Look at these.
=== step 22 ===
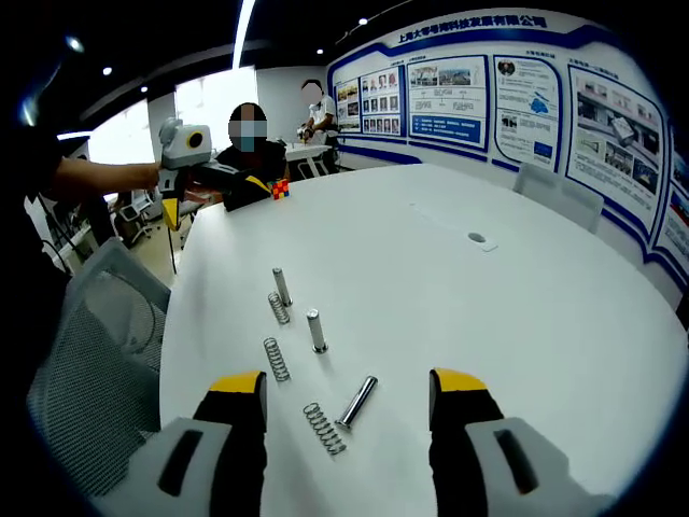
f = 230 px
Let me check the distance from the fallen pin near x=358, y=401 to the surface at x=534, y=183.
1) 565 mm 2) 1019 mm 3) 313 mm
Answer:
2)
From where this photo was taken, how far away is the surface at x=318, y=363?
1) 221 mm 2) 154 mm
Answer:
1)
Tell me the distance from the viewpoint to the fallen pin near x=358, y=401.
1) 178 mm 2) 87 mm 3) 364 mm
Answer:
1)
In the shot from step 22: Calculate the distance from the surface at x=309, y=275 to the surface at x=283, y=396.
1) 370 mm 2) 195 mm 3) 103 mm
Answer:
2)
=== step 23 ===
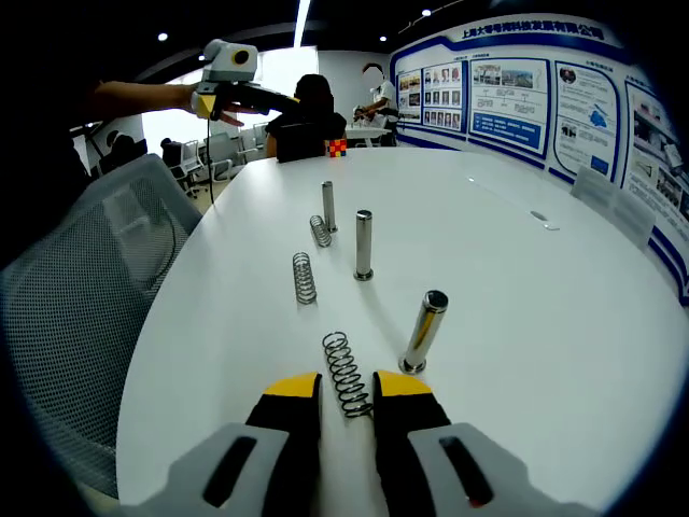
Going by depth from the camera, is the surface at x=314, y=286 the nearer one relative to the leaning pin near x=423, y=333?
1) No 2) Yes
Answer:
1)
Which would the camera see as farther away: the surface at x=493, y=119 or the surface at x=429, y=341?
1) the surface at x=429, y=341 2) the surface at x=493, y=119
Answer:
2)
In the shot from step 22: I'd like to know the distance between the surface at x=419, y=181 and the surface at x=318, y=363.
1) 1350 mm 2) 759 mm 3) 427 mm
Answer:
2)
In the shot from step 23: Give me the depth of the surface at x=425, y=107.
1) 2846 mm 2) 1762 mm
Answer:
1)
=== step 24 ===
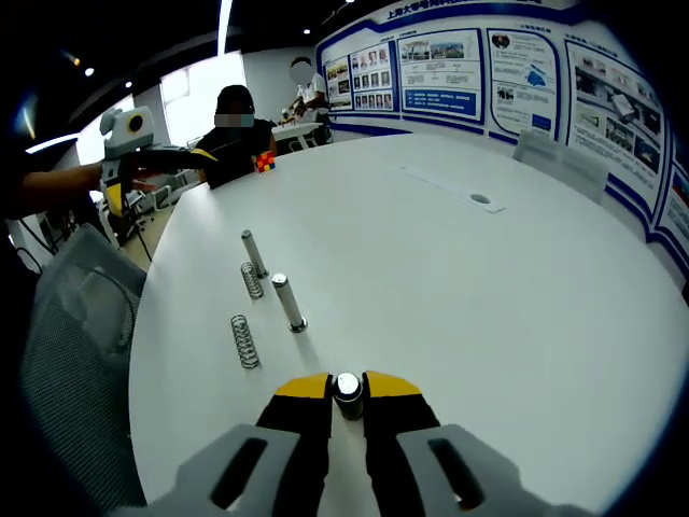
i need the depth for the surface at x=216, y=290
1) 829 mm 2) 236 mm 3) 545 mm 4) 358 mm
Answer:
2)
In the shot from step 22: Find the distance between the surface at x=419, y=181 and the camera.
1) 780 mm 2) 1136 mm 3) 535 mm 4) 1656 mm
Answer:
1)
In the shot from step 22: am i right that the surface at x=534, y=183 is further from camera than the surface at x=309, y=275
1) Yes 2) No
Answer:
1)
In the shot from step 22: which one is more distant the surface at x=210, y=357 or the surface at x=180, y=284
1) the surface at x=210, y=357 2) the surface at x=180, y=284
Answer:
2)
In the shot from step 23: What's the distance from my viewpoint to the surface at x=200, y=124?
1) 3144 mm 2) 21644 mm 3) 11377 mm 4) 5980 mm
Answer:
1)
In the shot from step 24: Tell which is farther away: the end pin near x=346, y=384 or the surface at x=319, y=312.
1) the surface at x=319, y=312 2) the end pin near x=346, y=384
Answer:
1)
